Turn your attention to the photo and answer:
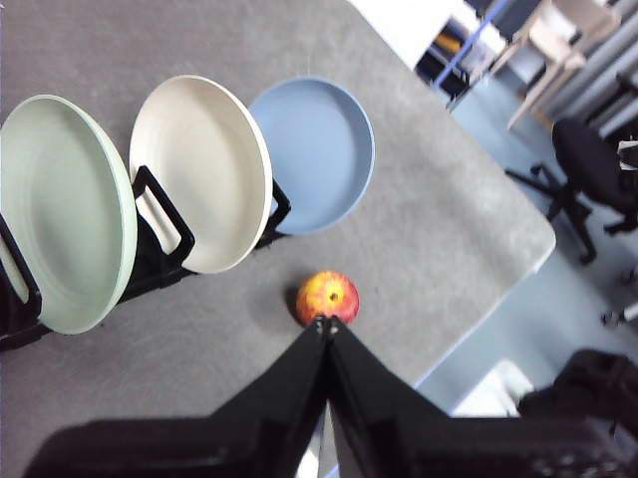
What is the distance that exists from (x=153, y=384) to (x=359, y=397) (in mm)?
411

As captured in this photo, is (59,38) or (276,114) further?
(59,38)

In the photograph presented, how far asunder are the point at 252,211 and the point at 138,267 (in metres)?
0.156

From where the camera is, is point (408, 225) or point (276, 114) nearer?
point (276, 114)

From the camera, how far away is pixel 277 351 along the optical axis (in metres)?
0.519

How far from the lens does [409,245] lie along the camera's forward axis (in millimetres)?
715

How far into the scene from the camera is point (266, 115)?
0.578 m

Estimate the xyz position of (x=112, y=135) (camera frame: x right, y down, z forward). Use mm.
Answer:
(-272, -132, 577)

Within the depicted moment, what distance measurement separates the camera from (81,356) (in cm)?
42.8

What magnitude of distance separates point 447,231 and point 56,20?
67.1 cm

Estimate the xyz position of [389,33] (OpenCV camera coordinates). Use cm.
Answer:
(18.9, -62.7, 137.8)

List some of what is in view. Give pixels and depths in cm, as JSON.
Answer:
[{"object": "cream-white plate", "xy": [204, 169], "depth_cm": 46.3}, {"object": "blue plate", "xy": [319, 149], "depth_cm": 56.1}, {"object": "apple", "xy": [328, 297], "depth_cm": 51.1}, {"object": "green plate", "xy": [60, 209], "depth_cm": 40.4}]

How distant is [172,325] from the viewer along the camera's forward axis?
48.0cm

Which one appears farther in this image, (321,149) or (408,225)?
(408,225)

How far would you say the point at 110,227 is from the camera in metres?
0.374

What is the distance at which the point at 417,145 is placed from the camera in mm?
878

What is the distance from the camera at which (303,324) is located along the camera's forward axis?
0.542m

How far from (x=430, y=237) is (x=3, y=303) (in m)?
0.577
